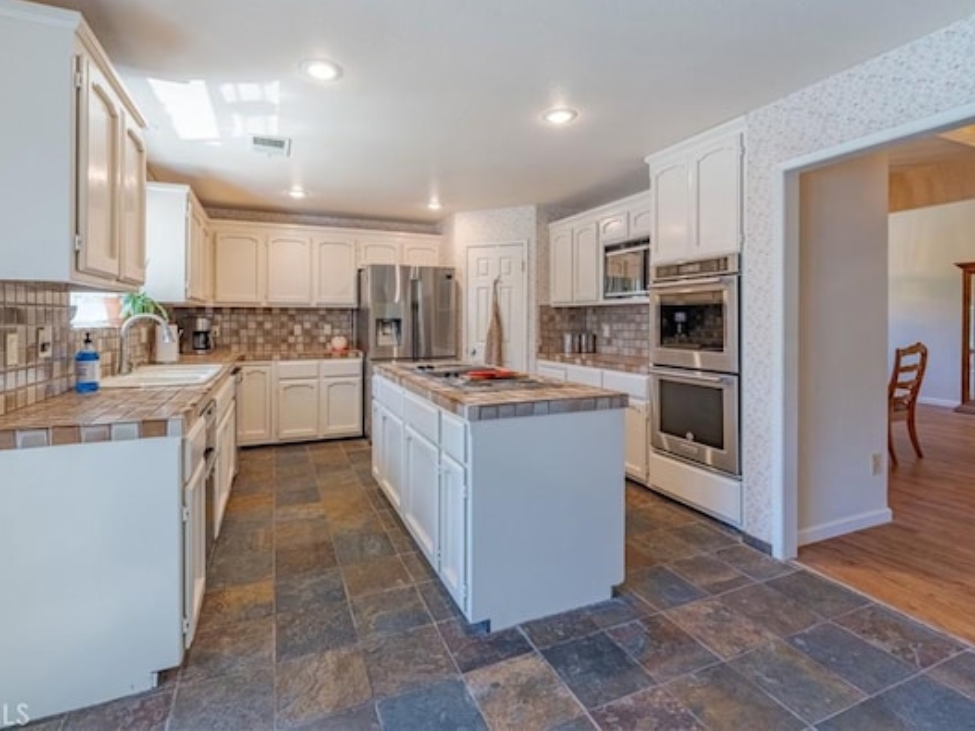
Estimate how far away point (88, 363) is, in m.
2.291
